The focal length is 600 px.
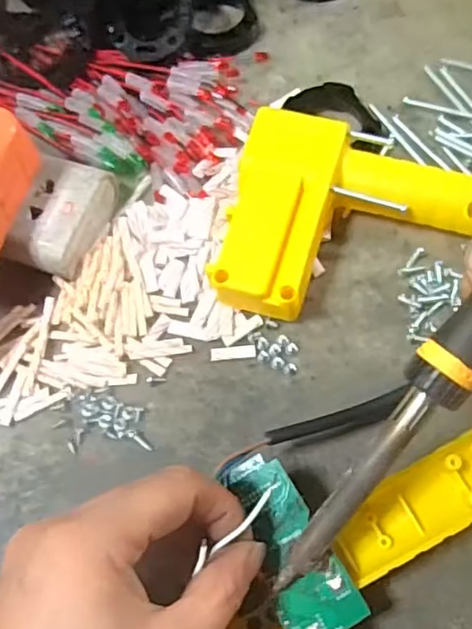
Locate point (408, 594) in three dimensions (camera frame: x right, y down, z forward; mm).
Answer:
(76, 124, 249)

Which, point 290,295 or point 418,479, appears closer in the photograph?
point 418,479

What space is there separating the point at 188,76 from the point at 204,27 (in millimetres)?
57

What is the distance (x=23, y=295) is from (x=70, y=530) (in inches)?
7.46

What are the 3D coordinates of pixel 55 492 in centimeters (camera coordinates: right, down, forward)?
(-8.7, 8.7, 29.3)

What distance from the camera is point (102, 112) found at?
1.199ft

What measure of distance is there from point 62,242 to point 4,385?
0.261 feet

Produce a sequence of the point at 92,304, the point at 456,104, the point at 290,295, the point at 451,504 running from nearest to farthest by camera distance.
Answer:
the point at 451,504 < the point at 290,295 < the point at 92,304 < the point at 456,104

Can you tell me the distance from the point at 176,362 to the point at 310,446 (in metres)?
0.082

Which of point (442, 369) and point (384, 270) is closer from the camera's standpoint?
point (442, 369)

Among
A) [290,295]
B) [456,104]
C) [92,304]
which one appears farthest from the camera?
[456,104]

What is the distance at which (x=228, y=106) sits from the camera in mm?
377

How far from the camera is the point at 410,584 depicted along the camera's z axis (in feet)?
0.823

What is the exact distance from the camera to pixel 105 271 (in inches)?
13.25

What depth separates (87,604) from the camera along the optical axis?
17.2 cm

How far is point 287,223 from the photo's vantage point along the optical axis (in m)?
0.308

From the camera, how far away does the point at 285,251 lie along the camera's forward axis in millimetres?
305

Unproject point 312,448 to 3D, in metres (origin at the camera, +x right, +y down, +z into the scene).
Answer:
(0.038, 0.066, 0.289)

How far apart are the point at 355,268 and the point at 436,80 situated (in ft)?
0.452

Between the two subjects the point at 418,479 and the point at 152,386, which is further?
the point at 152,386

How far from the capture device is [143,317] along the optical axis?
0.324 m

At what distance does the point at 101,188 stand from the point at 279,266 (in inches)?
4.42

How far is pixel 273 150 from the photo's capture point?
0.322 m
